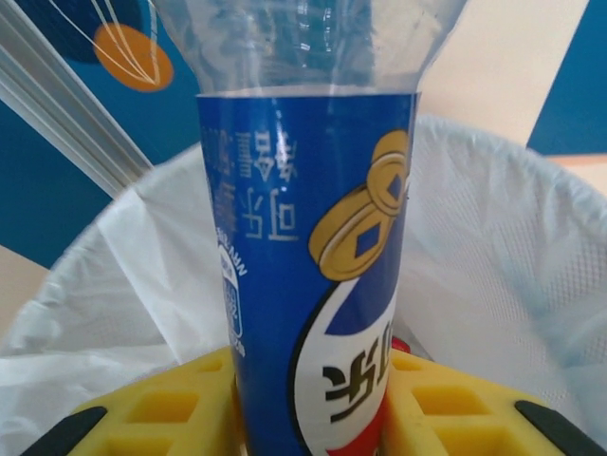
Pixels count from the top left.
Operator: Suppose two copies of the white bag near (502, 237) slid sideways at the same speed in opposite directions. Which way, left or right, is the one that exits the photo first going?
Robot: right
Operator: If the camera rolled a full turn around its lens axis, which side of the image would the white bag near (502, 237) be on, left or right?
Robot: right
